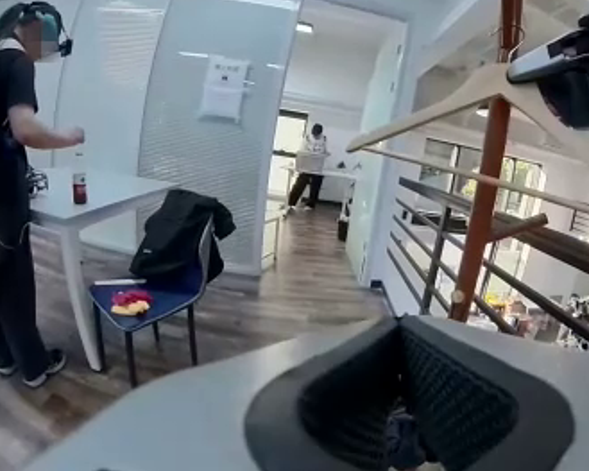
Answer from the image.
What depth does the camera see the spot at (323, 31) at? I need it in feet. 12.7
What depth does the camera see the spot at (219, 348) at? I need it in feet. 5.5
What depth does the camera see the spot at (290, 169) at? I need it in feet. 14.0
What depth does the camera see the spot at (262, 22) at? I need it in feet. 6.3
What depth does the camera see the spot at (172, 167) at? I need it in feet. 7.7
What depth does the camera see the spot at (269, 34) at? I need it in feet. 6.4
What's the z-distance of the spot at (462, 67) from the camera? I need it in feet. 12.6
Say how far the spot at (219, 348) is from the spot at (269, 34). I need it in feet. 7.5
